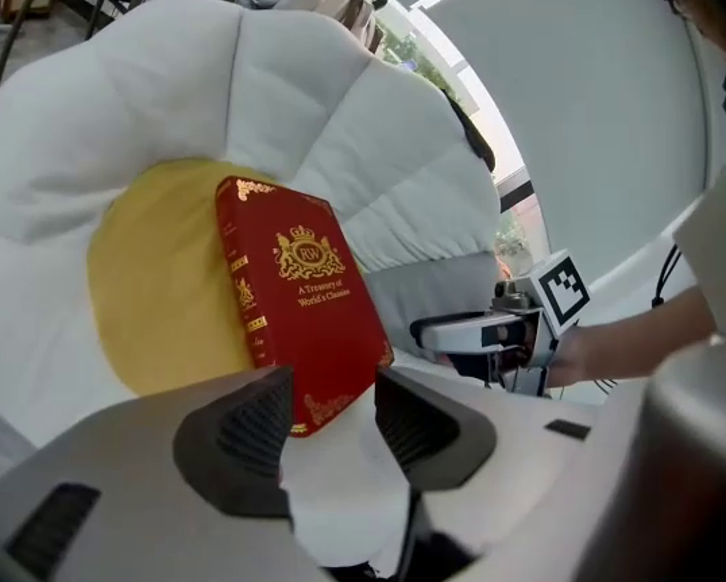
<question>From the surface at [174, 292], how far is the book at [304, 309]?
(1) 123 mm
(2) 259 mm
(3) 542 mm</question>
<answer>1</answer>
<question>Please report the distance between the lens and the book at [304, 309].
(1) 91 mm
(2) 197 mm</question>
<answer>2</answer>
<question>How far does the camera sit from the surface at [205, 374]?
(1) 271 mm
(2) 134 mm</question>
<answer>2</answer>
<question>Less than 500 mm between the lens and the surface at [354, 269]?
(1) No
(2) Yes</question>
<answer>2</answer>
